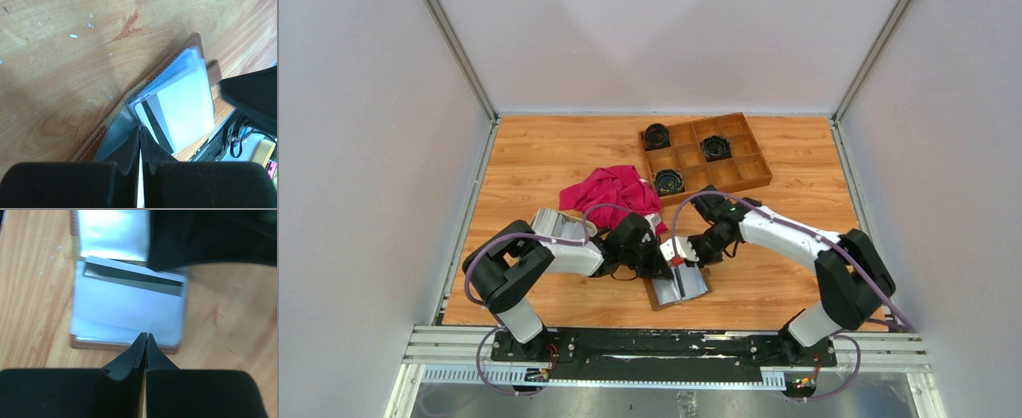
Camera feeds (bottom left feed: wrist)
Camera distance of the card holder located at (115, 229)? Approx. 0.153 m
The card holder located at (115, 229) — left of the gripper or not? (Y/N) Y
